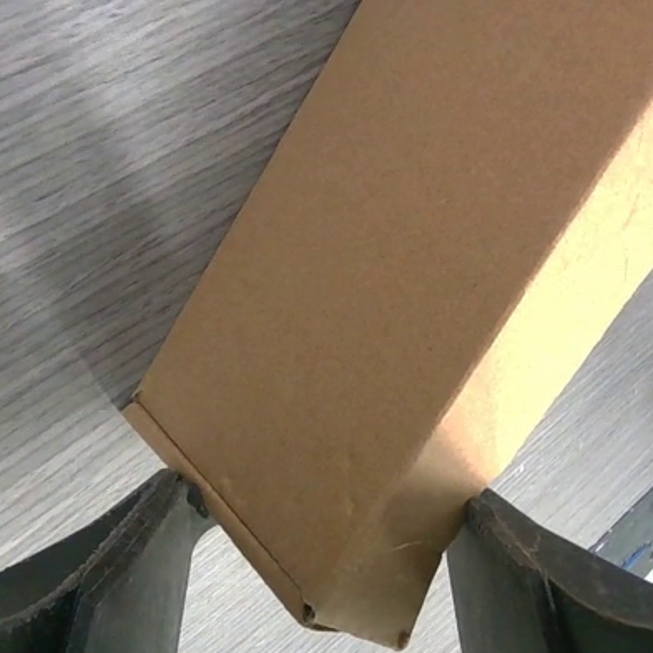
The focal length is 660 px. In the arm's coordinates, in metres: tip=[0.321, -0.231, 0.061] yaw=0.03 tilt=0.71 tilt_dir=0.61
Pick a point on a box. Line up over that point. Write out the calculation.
Box: at (487, 166)
Where the gripper would land: (317, 482)
Error right in the image ≈ 0.026 m
Error up in the image ≈ 0.068 m
Image right, in the arm's axes = (cos(yaw), sin(yaw)) = (cos(0.03), sin(0.03)) = (1.000, 0.030)
Image up, in the arm's axes = (-sin(yaw), cos(yaw)) = (-0.030, 1.000)
Move = error right × image right + error up × image up = 0.026 × (1.000, 0.030) + 0.068 × (-0.030, 1.000) = (0.024, 0.069) m
Target = tip + move = (0.321, -0.231) + (0.024, 0.069) = (0.345, -0.162) m
Distance to move = √(0.024² + 0.069²) = 0.073 m
Already lined up (within 0.02 m)? 0.073 ≥ 0.02, so no
